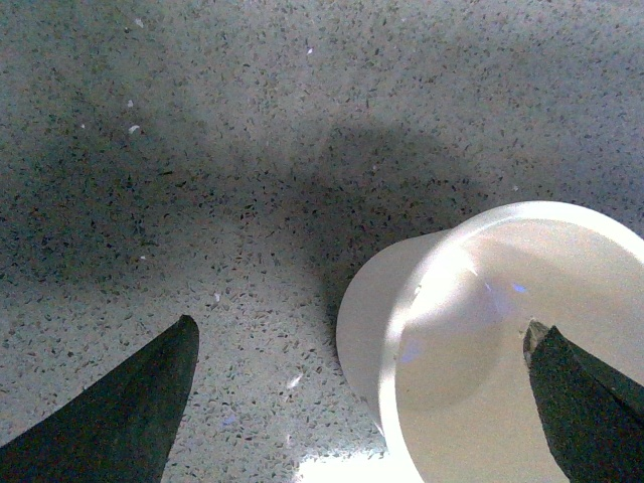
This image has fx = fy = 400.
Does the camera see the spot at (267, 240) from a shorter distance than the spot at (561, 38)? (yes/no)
Yes
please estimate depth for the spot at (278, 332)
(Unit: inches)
Roughly 6.9 in from the viewpoint.
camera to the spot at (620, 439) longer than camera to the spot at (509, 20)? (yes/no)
No
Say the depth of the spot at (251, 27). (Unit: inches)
The spot at (251, 27) sits about 7.3 in away.
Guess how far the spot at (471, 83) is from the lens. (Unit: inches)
It's 7.8 in away.
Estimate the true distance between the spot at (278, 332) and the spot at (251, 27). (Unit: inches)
Roughly 5.6 in.
